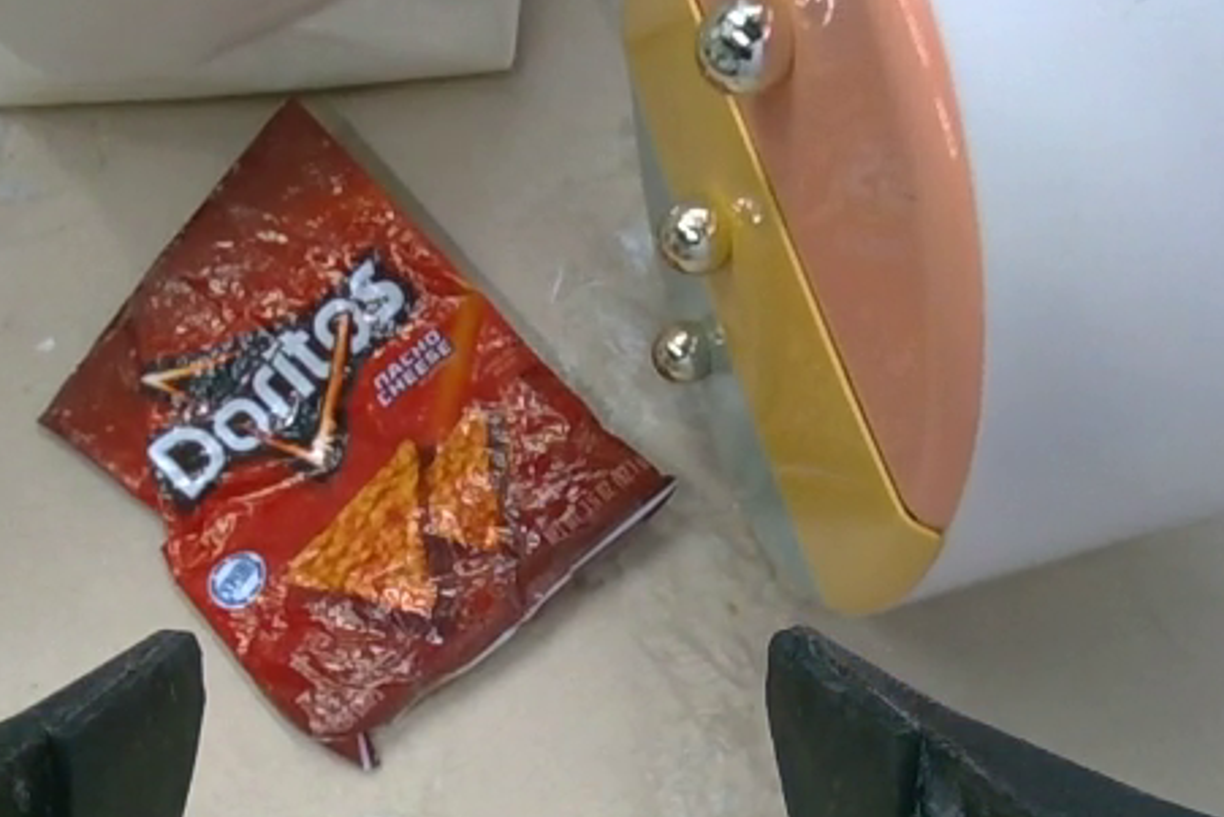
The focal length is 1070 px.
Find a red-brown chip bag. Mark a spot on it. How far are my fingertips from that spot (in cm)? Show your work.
Where the fingertips would meet: pixel (482, 648), depth ≈ 15.0 cm
Red-brown chip bag: pixel (373, 479), depth ≈ 41.8 cm
Forward = object depth − fingertip depth = 41.8 − 15.0 = 26.8 cm
Right of the fingertips ≈ -4.5 cm
Down from the fingertips ≈ -3.8 cm
Distance = √(forward² + right² + down²) = √(26.8² + (-4.5)² + (-3.8)²) = 27.4 cm
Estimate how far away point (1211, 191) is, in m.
0.190
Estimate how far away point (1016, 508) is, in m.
0.231
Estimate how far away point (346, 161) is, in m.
0.446
